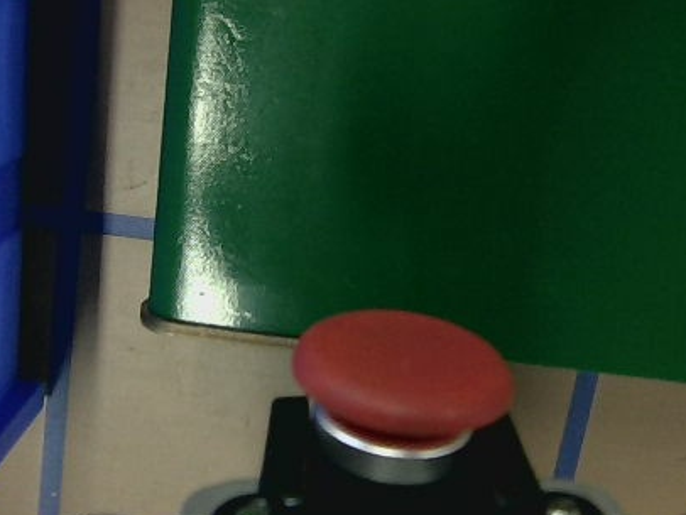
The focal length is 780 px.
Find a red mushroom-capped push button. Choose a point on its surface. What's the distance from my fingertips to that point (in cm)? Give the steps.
Where the fingertips would meet: pixel (398, 444), depth ≈ 16.0 cm
Red mushroom-capped push button: pixel (397, 375), depth ≈ 12.5 cm
Ahead = object depth - fingertip depth = 12.5 - 16.0 = -3.5 cm
Right of the fingertips ≈ -0.3 cm
Down from the fingertips ≈ -2.4 cm
Total distance = sqrt(ahead^2 + right^2 + down^2) = sqrt((-3.5)^2 + (-0.3)^2 + (-2.4)^2) = 4.3 cm
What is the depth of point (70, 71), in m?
0.334
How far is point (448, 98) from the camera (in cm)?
26.4
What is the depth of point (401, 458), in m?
0.119
